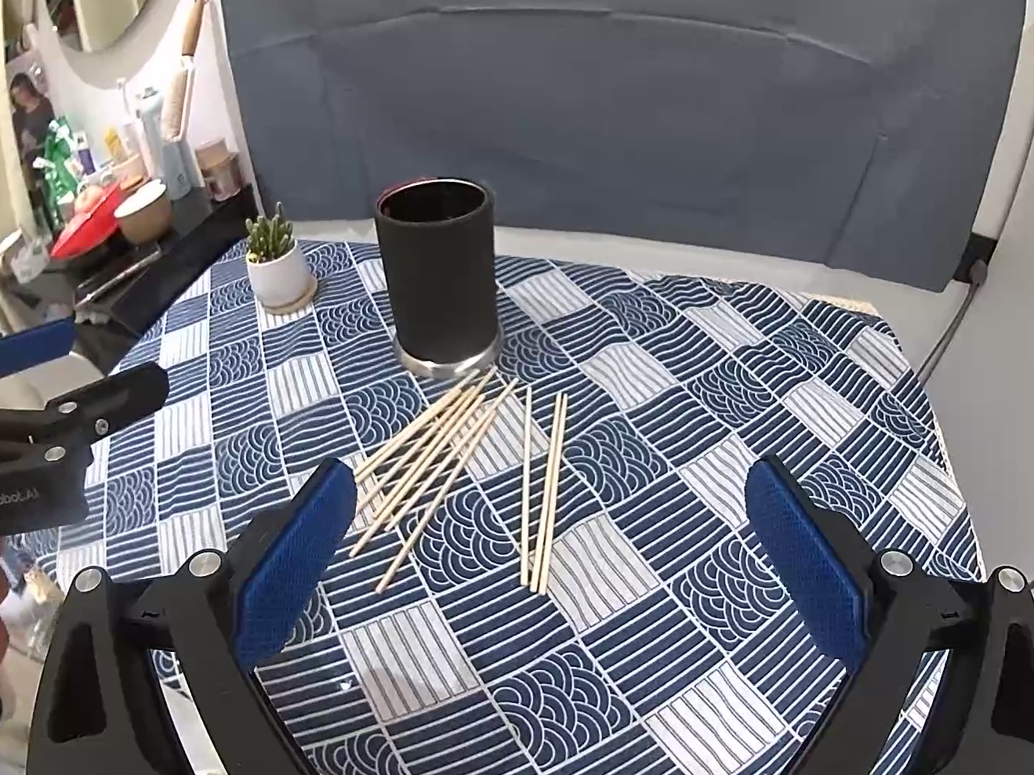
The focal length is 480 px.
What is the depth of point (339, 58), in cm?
55.4
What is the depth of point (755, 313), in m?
0.551
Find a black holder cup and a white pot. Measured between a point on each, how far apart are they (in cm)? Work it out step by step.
Black holder cup: pixel (434, 228), depth: about 37.8 cm
White pot: pixel (277, 281), depth: about 51.6 cm
Difference across the image: about 23.3 cm
Depth difference = 51.6 - 37.8 = 13.8 cm
Distance = sqrt(difference across the image^2 + depth difference^2) = sqrt(23.3^2 + 13.8^2) = 27.1 cm
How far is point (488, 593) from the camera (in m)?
0.305
